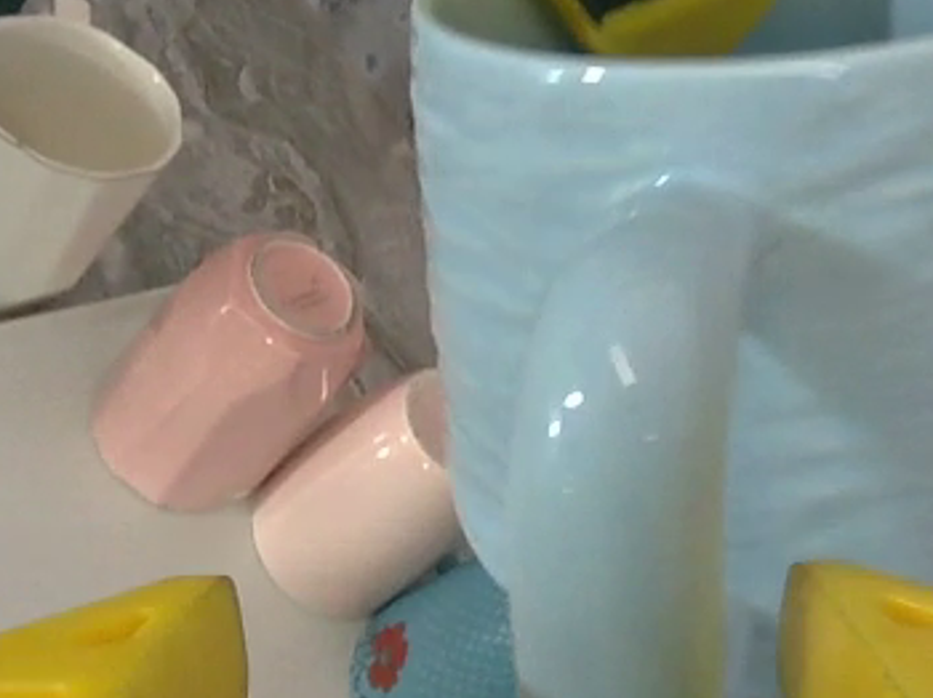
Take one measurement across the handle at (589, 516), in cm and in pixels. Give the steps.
True span: about 1.9 cm
Opposite edges: (504, 512), (722, 524)
Apparent span = sqrt((722 - 504)^2 + (524 - 512)^2) = 218 px
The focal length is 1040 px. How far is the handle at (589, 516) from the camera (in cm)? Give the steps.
Distance = focal length * true span / apparent span = 1040 * 1.9 / 218 = 9.1 cm
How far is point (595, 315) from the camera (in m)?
0.087
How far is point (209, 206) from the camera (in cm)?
56.5
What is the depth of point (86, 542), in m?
0.407
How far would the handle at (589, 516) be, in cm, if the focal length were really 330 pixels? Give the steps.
Distance = focal length * true span / apparent span = 330 * 1.9 / 218 = 2.9 cm
